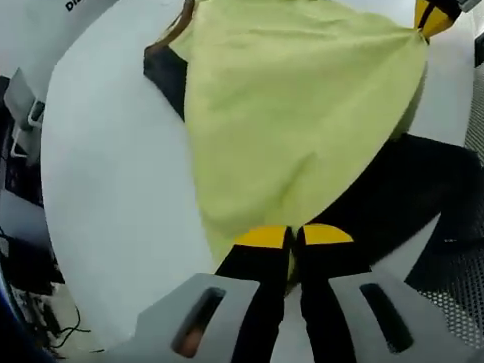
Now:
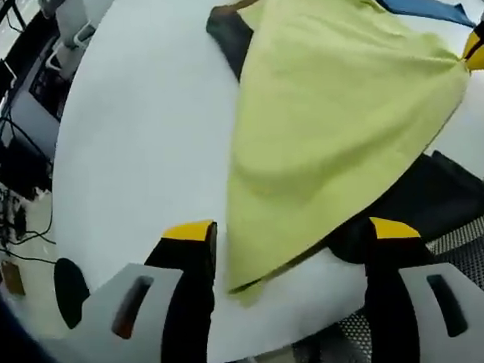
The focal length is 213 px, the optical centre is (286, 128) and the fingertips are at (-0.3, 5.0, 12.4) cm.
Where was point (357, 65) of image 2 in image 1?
[303, 67]
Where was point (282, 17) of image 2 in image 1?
[214, 37]
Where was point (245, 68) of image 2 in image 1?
[187, 104]
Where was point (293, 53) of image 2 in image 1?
[234, 73]
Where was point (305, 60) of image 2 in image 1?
[250, 77]
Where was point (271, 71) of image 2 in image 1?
[215, 100]
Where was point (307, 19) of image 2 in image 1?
[240, 31]
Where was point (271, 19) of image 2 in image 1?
[203, 43]
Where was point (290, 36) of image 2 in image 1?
[226, 55]
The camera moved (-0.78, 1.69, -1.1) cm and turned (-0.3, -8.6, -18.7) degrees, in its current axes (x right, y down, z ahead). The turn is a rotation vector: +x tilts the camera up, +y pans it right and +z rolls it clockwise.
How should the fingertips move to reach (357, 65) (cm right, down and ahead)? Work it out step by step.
In image 1: (303, 67)
Lens distortion: too large to triangulate
Estimated depth ≈ 20.3 cm
Right of the camera ≈ 7.3 cm
Down from the camera ≈ -6.5 cm
From the fingertips = (right, down, depth) − fingertips = (7.3, -6.5, 20.3) − (-0.3, 5.0, 12.4) = (7.6, -11.5, 7.9) cm
If I closed now, would that point be between the fingertips? no
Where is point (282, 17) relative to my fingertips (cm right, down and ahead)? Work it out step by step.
In image 1: (214, 37)
Lens distortion: too large to triangulate
Estimated depth ≈ 24.9 cm
Right of the camera ≈ -0.5 cm
Down from the camera ≈ -14.4 cm
From the fingertips = (right, down, depth) − fingertips = (-0.5, -14.4, 24.9) − (-0.3, 5.0, 12.4) = (-0.2, -19.4, 12.5) cm
If I closed now, would that point be between the fingertips? no
